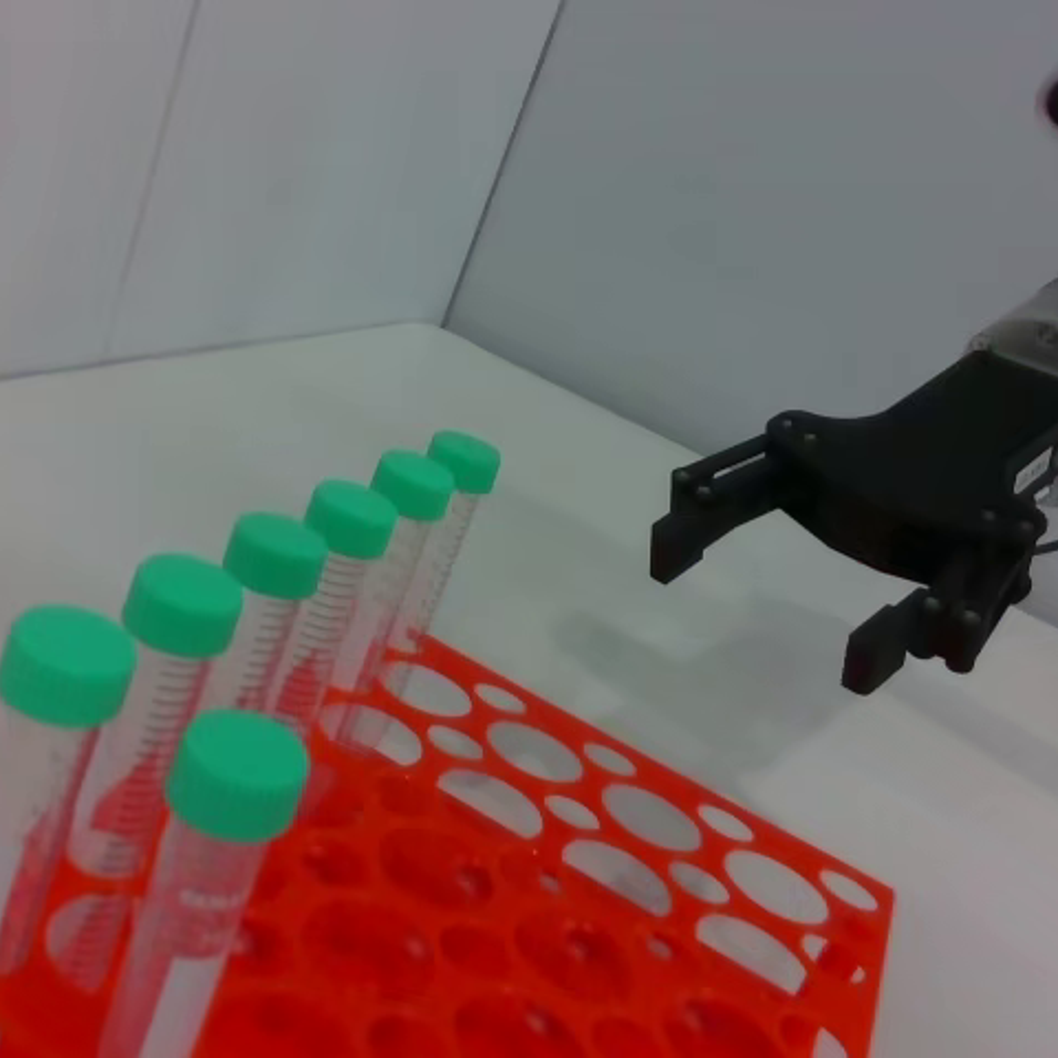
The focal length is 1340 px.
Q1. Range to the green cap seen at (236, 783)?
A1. 19.5cm

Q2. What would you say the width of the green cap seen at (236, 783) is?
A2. 1.9cm

